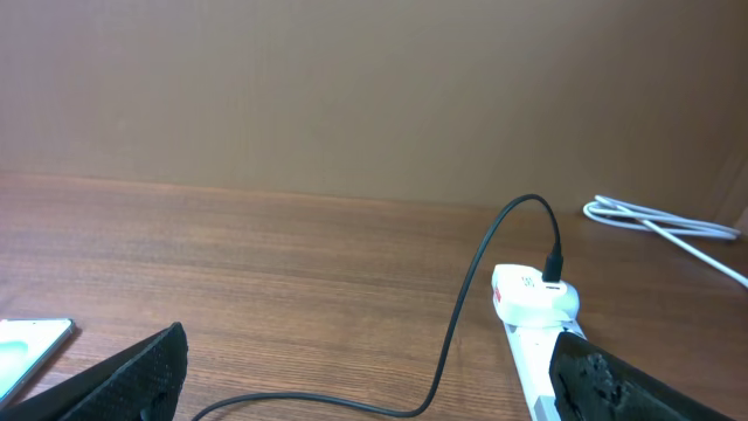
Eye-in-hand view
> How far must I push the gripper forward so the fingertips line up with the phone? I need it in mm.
172 millimetres in the pointing direction.
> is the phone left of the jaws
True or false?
True
